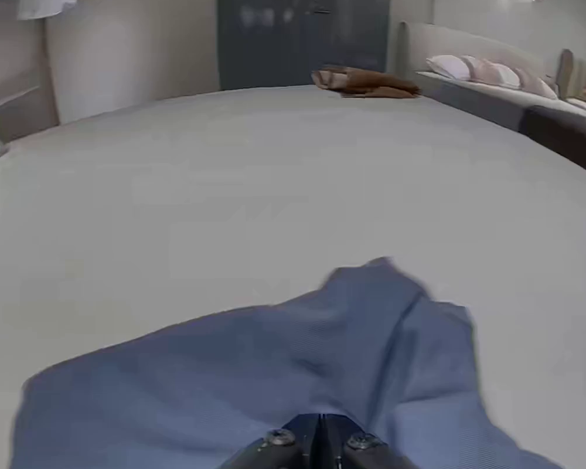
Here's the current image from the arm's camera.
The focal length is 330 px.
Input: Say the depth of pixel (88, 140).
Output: About 69.7 cm from the camera.
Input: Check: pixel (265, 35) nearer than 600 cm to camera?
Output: yes
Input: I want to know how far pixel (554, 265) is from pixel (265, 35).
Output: Approximately 276.9 cm.
